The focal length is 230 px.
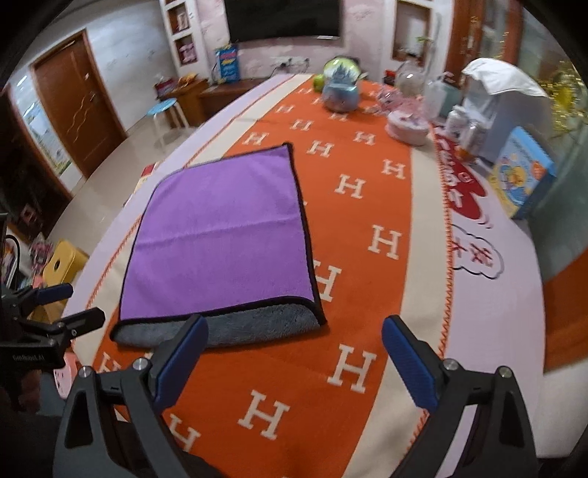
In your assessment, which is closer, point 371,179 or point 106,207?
point 371,179

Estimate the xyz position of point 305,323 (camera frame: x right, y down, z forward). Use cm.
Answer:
(1.2, 7.5, 23.0)

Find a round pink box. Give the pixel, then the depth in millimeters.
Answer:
(408,127), 393 millimeters

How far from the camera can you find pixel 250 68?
1.75 metres

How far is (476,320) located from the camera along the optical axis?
22.5 centimetres

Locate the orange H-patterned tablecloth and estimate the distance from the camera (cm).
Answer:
(368, 228), 31.0 cm

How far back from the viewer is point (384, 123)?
1.560 ft

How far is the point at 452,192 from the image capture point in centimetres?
34.6

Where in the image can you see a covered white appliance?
(504, 107)

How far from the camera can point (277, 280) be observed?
272 mm

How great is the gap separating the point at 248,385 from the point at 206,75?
9.337ft

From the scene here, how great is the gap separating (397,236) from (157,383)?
0.32m

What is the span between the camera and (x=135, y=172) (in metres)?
1.74

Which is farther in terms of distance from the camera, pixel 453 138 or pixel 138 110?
pixel 138 110

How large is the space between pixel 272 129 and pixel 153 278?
0.40 m

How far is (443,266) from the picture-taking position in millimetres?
271

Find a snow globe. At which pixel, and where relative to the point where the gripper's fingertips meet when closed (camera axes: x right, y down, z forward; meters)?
(341,90), offset (0.116, -0.447, 0.325)

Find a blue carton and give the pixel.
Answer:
(524, 173)

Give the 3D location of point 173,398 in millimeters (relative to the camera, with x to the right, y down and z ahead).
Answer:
(-50, 59, 68)

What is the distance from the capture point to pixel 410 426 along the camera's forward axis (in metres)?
0.17

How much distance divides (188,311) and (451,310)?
34.2cm

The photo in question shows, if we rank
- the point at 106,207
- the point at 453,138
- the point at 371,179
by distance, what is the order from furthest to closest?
the point at 106,207
the point at 453,138
the point at 371,179
